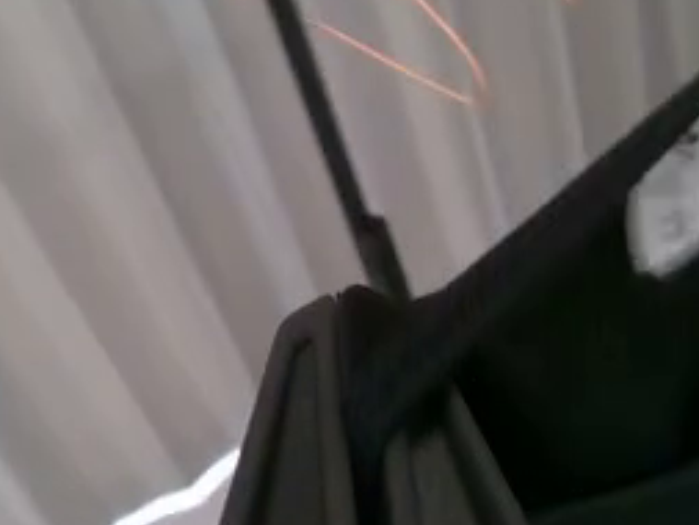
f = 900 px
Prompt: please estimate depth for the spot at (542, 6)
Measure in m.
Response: 1.76 m.

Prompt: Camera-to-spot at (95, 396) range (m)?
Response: 1.51 m.

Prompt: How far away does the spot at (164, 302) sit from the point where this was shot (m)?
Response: 1.51 m.

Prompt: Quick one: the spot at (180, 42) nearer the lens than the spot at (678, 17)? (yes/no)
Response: Yes.

